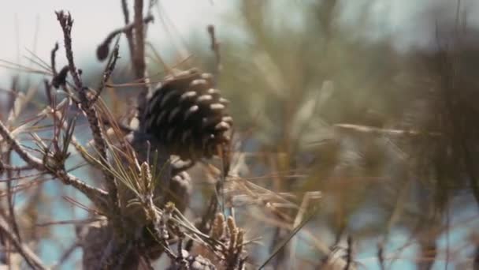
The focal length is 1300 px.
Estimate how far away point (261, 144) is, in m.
1.293
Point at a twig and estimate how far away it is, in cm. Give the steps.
Pixel: (90, 119)
Opposite edges: (61, 12), (120, 234)
Size in the image = √((120 - 61)² + (234 - 12)²) = 230 px
True size ≈ 14.9 cm
Depth = focal length × true size / size in the image = 1300 × 14.9 / 230 = 84.2 cm
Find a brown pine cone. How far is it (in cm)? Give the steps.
Pixel: (189, 116)
Opposite edges: (165, 80), (216, 154)
Size in the image = √((216 - 165)² + (154 - 80)²) = 90 px
True size ≈ 7.0 cm
Depth = focal length × true size / size in the image = 1300 × 7.0 / 90 = 101.1 cm
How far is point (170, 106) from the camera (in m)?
1.015
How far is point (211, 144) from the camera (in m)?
1.017
